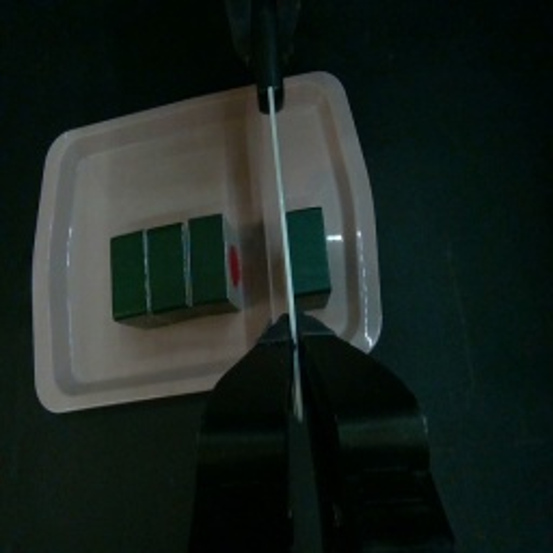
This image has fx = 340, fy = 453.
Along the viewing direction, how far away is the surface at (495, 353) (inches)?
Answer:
The camera is 6.9 inches from the surface at (495, 353).
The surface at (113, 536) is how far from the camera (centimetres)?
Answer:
Depth: 17.4 centimetres.
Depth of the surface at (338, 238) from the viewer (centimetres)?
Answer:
It's roughly 19.4 centimetres from the lens.
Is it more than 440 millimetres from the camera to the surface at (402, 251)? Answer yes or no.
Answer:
no
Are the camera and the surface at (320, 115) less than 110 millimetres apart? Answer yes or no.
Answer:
no
